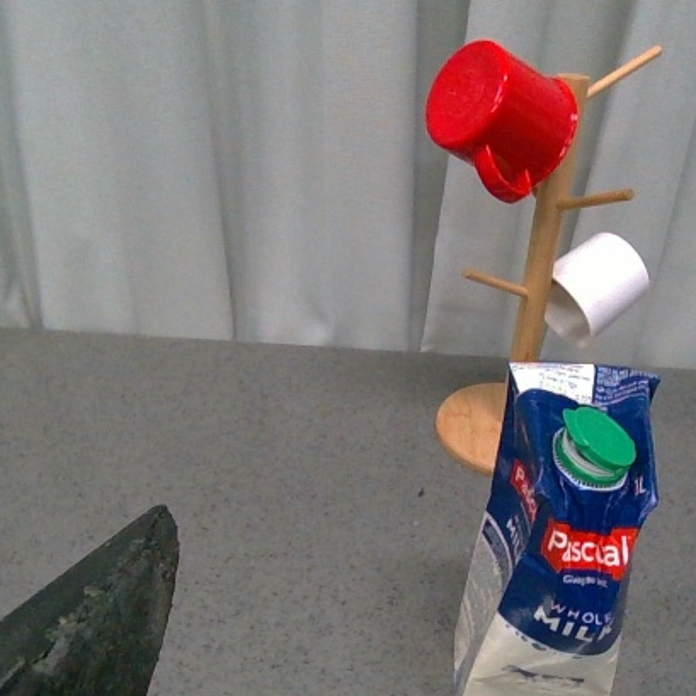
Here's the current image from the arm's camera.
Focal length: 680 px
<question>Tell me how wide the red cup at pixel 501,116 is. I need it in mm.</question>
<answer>93 millimeters</answer>
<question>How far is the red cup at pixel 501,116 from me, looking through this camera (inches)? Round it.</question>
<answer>15 inches</answer>
